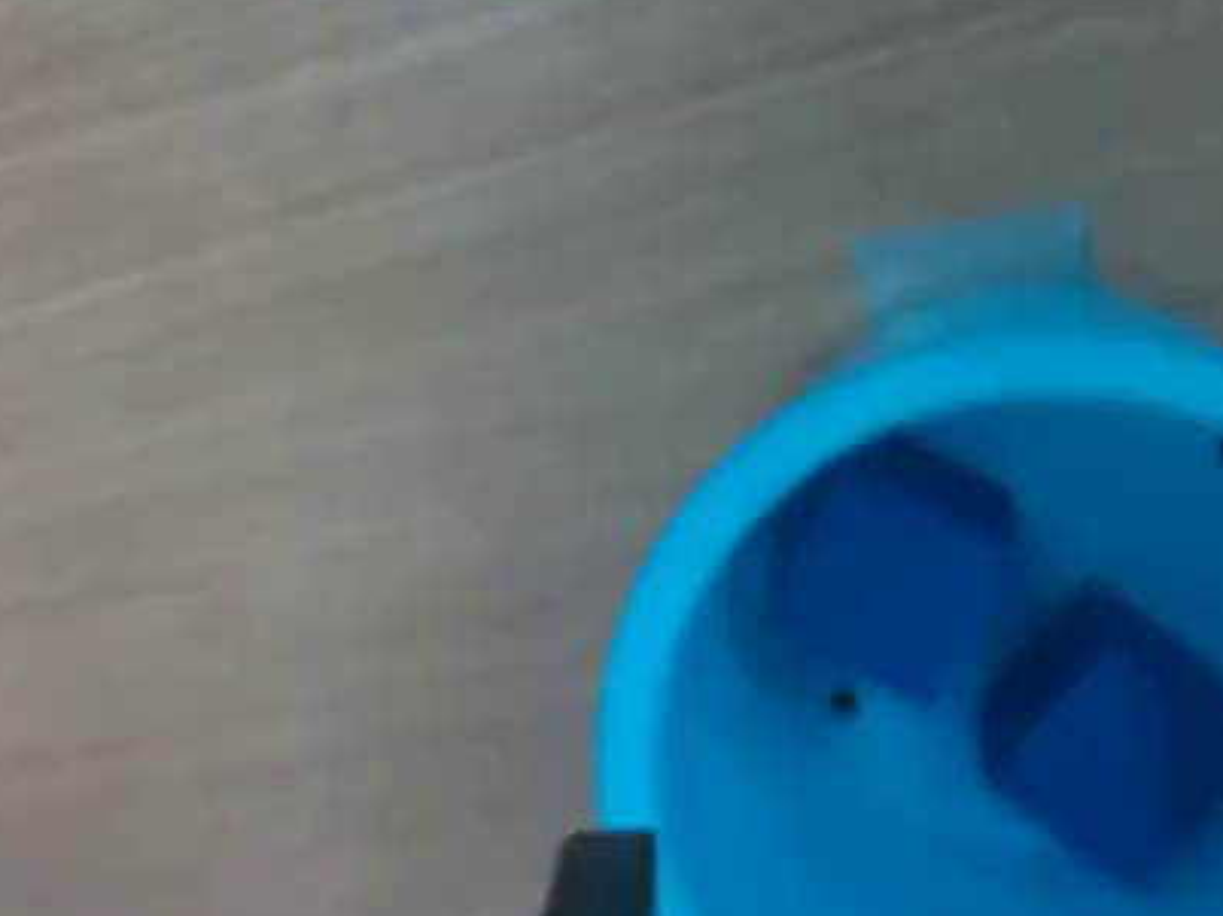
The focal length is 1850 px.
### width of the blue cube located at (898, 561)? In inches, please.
1.1 inches wide.

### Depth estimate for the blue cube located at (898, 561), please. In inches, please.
It's about 9.7 inches away.

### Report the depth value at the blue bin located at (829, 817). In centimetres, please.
The depth is 25.7 centimetres.

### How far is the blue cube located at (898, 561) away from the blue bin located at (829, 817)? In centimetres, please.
They're about 3.9 centimetres apart.

